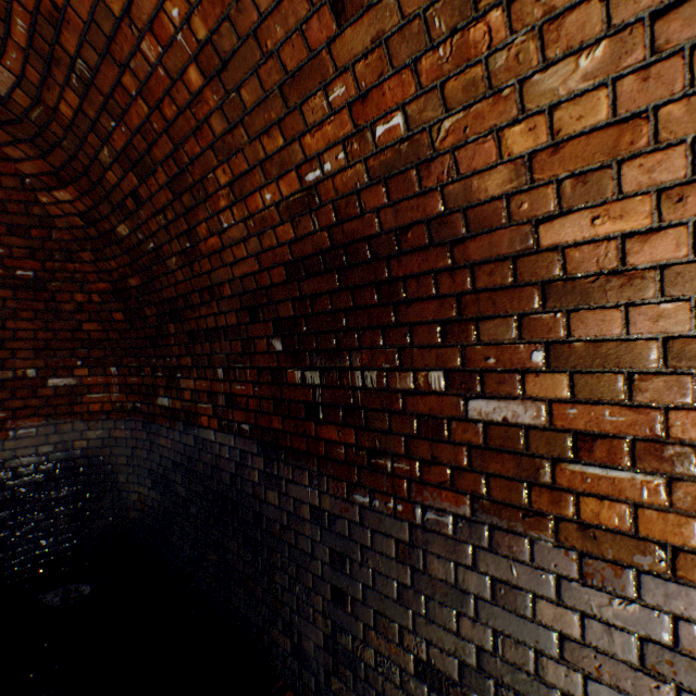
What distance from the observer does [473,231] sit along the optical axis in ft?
3.83

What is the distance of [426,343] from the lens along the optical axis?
1358 mm

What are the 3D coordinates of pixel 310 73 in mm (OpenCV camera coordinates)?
(-137, -1000, 1268)

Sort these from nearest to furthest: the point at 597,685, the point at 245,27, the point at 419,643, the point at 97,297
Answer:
1. the point at 597,685
2. the point at 245,27
3. the point at 419,643
4. the point at 97,297

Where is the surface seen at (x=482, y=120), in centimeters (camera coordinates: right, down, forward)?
(40, -68, 104)

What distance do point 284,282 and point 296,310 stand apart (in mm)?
166

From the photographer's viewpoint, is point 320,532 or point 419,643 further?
point 320,532

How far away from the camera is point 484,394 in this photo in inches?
48.5

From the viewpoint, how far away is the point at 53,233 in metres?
3.00

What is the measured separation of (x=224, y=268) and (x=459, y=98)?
1.58 meters

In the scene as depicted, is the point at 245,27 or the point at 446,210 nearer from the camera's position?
the point at 446,210

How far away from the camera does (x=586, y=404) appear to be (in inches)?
40.6

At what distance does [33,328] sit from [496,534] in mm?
4129

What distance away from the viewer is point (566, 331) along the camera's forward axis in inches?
41.1

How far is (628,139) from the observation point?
87 cm

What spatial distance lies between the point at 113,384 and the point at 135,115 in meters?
2.72

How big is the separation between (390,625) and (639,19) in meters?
2.17

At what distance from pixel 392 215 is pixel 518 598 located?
143 cm

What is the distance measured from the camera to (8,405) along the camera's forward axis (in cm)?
321

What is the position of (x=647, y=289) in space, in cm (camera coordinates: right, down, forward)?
(79, -15, 91)

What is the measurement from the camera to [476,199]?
1.13 m

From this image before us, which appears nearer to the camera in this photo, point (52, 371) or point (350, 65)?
point (350, 65)

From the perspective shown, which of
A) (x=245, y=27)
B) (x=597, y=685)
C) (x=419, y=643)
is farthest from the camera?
(x=419, y=643)
